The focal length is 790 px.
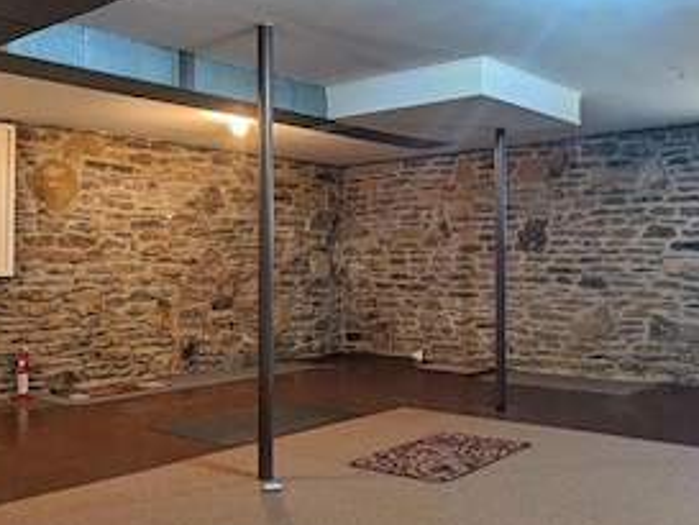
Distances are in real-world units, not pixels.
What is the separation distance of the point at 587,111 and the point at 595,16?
2475 millimetres

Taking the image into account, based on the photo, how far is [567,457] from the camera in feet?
14.0

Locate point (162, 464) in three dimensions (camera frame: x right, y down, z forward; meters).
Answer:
(-0.99, 1.09, 4.37)

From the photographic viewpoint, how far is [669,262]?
677 centimetres

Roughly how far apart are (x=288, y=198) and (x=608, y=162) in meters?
3.51

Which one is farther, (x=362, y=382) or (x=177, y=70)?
(x=362, y=382)

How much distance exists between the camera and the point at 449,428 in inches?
199

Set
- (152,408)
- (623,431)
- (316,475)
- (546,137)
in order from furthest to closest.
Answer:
1. (546,137)
2. (152,408)
3. (623,431)
4. (316,475)

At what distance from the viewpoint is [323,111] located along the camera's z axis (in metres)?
5.63

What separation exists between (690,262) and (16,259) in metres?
5.63

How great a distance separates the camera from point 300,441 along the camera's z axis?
15.8 ft

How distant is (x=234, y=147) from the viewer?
784cm

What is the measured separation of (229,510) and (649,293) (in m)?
4.75

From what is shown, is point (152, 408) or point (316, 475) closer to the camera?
point (316, 475)

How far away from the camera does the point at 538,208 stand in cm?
765

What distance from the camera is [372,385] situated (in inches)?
272

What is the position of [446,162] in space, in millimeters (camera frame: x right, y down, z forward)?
(1076, -1085, 8410)

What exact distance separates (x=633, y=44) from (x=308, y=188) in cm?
522

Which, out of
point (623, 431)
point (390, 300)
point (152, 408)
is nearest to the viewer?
point (623, 431)

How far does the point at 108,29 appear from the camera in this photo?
4.30 metres

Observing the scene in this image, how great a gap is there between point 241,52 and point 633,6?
7.33 feet

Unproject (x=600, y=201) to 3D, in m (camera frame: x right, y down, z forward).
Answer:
(2.38, -0.58, 7.21)

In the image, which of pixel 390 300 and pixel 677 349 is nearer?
pixel 677 349
